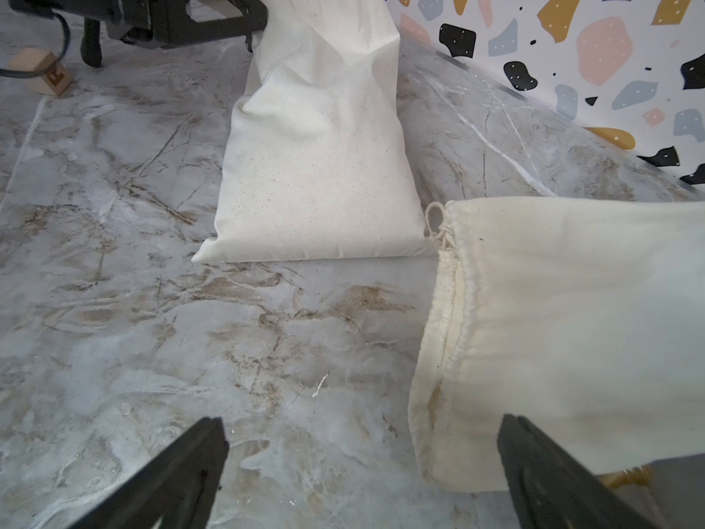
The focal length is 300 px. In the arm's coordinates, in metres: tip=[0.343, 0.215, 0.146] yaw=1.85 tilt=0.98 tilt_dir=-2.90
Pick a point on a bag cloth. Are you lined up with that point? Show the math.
Bag cloth: at (610, 324)
Where the gripper would land if lowered vertically: (356, 437)
Gap right in the image ≈ 0.152 m
Gap up in the image ≈ 0.056 m
Image right, in the arm's axes = (cos(yaw), sin(yaw)) = (cos(1.85), sin(1.85)) = (-0.276, 0.961)
Image up, in the arm's axes = (-sin(yaw), cos(yaw)) = (-0.961, -0.276)
Move = gap right × image right + gap up × image up = 0.152 × (-0.276, 0.961) + 0.056 × (-0.961, -0.276) = (-0.096, 0.131) m
New position = tip + move = (0.343, 0.215) + (-0.096, 0.131) = (0.247, 0.346) m
Length of the move = √((-0.096)² + 0.131²) = 0.162 m
Lined up (within 0.02 m)? 0.162 ≥ 0.02, so no
